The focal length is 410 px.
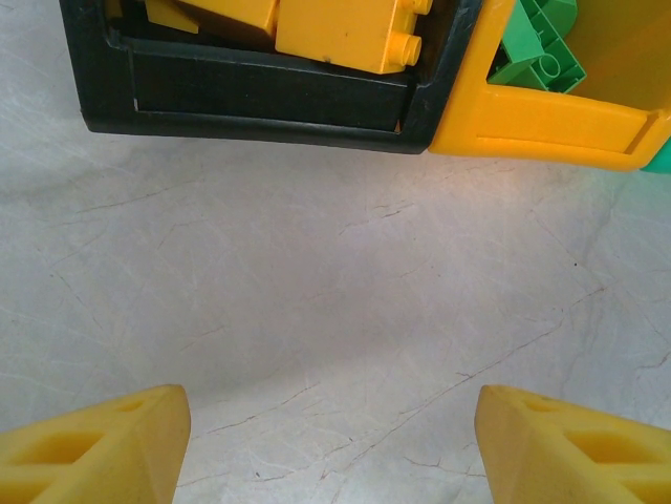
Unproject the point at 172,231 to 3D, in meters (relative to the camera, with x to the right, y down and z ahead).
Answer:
(-0.059, -0.008, 0.154)

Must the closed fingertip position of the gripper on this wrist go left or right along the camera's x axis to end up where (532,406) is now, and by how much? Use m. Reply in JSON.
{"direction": "right", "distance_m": 0.038}

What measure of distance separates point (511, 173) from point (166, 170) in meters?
0.166

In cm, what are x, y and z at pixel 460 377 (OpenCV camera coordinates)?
(5.8, 5.5, 18.1)

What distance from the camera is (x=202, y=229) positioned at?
6.21 inches

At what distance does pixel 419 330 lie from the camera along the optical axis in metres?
0.179

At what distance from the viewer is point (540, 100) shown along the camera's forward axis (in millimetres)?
162

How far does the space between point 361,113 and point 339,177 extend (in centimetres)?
3.9

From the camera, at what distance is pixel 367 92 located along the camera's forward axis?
14.1cm

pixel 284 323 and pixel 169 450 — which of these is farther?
pixel 284 323

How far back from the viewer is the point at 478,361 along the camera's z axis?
0.607ft

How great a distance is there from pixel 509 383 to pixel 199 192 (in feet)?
0.523

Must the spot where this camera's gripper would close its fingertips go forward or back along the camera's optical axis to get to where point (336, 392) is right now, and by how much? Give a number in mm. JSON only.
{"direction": "forward", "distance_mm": 69}

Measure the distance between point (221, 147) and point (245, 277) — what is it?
5.4 centimetres

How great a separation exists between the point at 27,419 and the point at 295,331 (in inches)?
3.59

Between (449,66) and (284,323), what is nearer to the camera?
(449,66)

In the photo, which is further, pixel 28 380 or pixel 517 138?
pixel 517 138

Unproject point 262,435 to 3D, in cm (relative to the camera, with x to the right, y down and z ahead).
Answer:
(-2.5, 6.7, 15.0)

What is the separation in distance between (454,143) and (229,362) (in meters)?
0.120

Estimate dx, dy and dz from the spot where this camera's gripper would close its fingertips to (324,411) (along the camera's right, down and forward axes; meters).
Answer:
(-0.003, 0.026, 0.066)

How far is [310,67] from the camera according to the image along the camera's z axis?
0.133 meters

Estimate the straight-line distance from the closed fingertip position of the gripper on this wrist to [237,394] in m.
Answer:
0.069

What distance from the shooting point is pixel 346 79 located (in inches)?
5.37

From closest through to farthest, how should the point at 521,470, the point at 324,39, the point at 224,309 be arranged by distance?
1. the point at 521,470
2. the point at 324,39
3. the point at 224,309

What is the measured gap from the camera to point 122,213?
5.88 inches

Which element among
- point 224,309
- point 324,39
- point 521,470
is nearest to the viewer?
point 521,470

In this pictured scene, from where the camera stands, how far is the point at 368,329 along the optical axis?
0.171 metres
